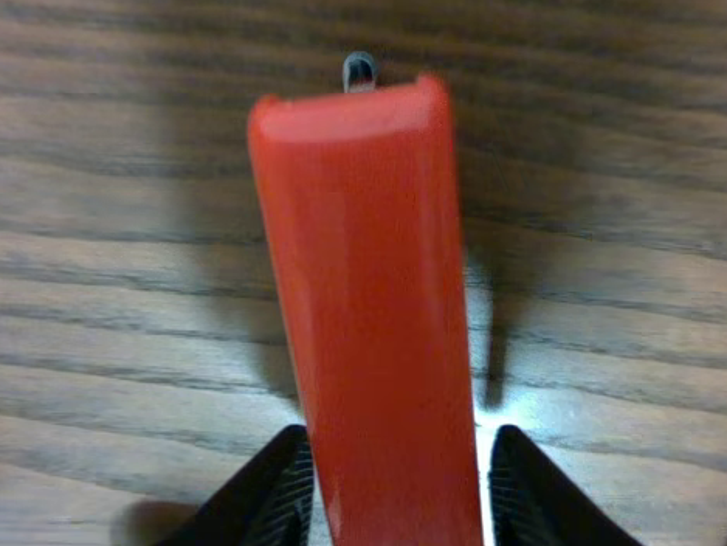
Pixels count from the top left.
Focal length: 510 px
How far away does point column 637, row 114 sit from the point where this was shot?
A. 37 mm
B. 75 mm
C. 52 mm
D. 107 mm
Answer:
B.
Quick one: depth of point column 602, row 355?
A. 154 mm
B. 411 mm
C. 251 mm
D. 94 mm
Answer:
D.
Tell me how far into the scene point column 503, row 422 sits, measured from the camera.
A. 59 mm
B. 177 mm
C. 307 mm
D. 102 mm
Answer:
D.
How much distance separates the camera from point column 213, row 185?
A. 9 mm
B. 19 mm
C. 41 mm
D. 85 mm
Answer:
D.
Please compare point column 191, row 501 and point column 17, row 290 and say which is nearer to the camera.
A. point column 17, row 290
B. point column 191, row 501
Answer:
A.
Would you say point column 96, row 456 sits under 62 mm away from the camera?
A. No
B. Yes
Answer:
A.
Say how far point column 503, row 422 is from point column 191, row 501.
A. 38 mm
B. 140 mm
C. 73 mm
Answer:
C.
